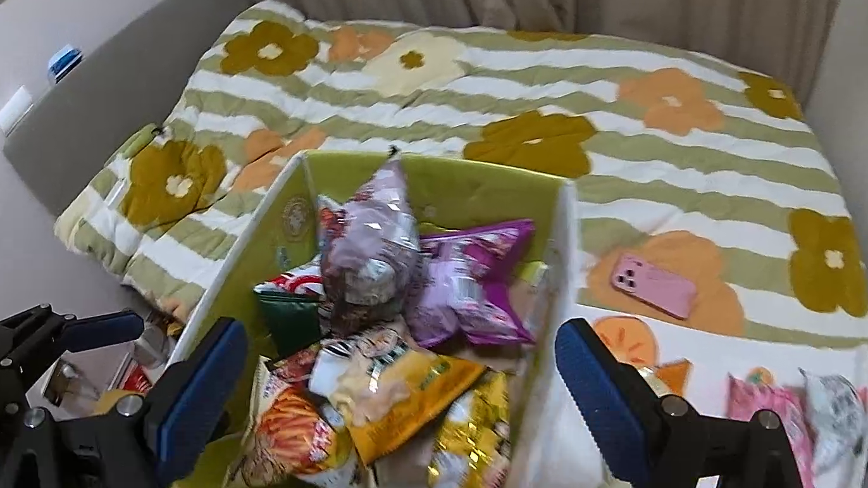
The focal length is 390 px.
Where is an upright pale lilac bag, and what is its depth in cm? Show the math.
Position in the image: (371, 244)
Edges: (320, 253), (418, 232)
Size in the image = √((418 - 320)² + (253 - 232)²) = 100 px
Actual size ≈ 6.4 cm
Distance from the camera = focal length · actual size / size in the image = 390 · 6.4 / 100 = 25.0 cm
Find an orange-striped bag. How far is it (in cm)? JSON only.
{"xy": [296, 435], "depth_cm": 22.1}
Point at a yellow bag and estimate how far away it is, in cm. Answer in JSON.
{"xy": [403, 390], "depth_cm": 22.3}
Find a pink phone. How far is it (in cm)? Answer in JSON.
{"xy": [654, 282], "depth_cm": 48.1}
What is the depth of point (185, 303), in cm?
62.8
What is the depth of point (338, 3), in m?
1.245
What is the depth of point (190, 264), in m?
0.676
